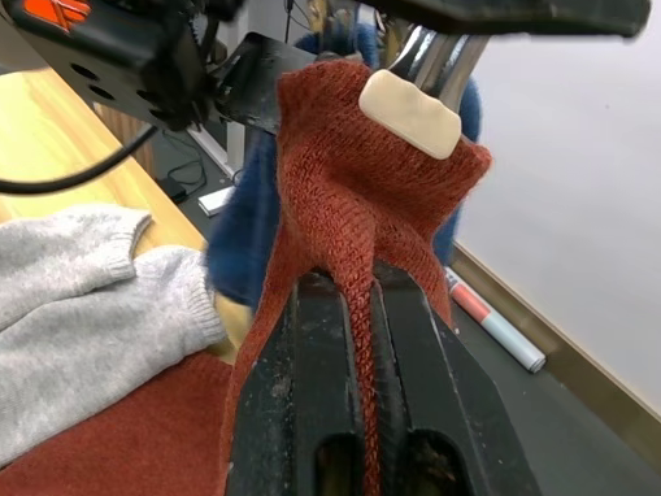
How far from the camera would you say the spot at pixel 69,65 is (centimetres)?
I'd say 10.9 cm.

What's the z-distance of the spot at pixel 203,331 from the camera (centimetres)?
Maybe 29.1 cm.

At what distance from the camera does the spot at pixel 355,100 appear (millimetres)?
Depth: 97 mm.

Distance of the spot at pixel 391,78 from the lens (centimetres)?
Depth: 9.5 cm.

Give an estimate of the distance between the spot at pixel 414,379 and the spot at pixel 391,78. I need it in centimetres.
My estimate is 5.7 cm.

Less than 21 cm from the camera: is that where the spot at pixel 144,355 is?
no

